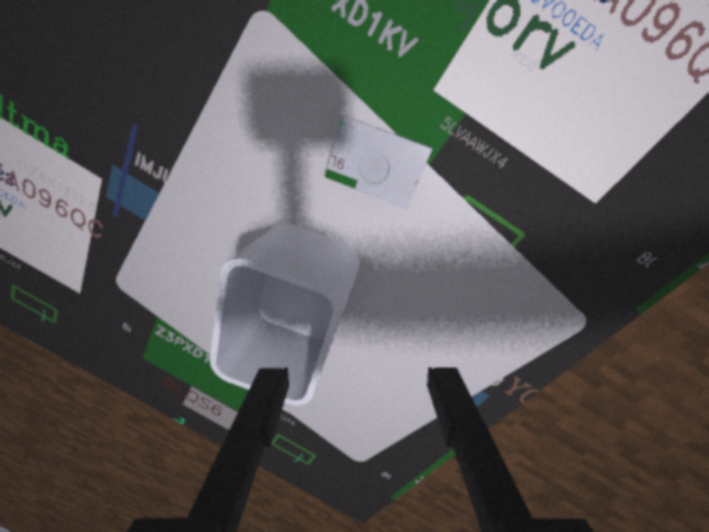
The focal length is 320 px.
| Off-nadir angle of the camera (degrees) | 26 deg |
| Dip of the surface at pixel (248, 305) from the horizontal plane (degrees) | 90 deg |
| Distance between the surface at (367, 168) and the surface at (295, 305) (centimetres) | 15.9 cm |
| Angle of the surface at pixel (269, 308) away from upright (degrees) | 90 deg |
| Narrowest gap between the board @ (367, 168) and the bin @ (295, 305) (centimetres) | 5.3 cm |
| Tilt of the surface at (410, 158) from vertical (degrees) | 90 deg |
